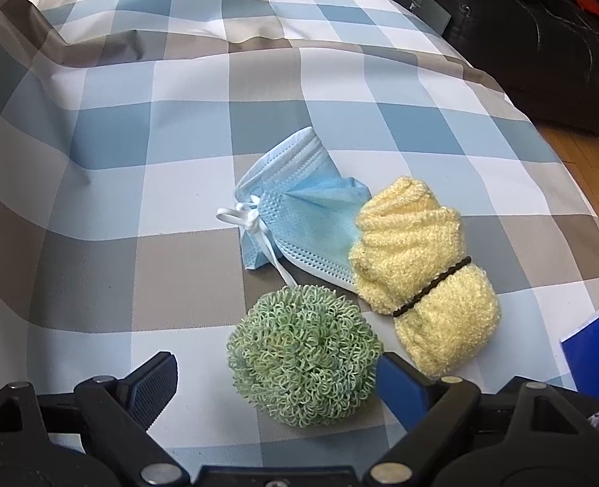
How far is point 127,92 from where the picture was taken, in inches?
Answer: Maybe 10.9 inches.
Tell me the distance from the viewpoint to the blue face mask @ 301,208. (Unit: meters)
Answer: Approximately 0.195 meters.
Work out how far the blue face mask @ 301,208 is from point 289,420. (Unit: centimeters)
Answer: Roughly 10.1 centimeters.
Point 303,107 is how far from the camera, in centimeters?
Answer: 29.9 centimeters from the camera.
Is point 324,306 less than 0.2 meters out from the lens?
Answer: yes
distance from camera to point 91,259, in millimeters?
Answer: I'd estimate 207 millimeters.
